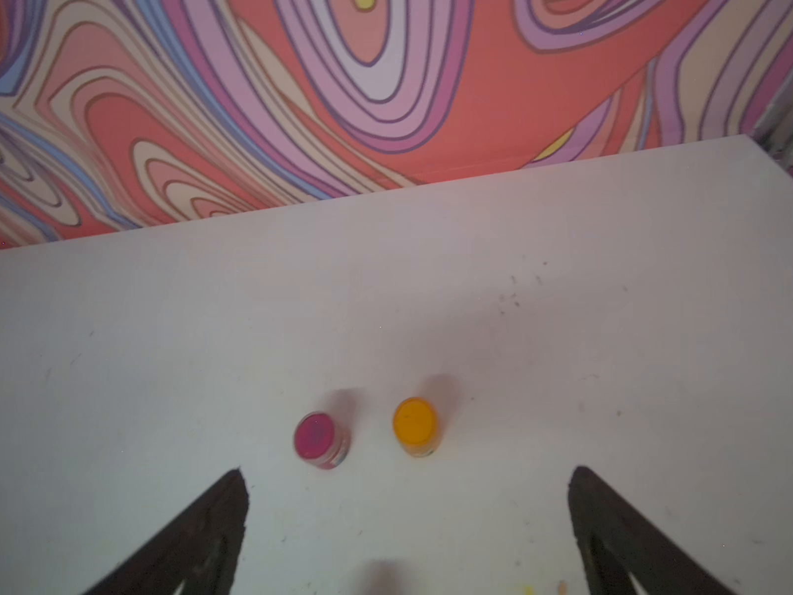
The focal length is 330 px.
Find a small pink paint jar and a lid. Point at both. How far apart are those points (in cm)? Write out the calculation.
Small pink paint jar: at (322, 441), depth ≈ 23.8 cm
Lid: at (415, 418), depth ≈ 23.6 cm
Difference in the image plane ≈ 6.8 cm
Depth difference = 23.8 - 23.6 = 0.2 cm
Straight-line distance = √(difference in the image plane² + depth difference²) = √(6.8² + 0.2²) = 6.8 cm
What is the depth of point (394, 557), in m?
0.223
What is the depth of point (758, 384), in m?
0.245
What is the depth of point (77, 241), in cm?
47.9
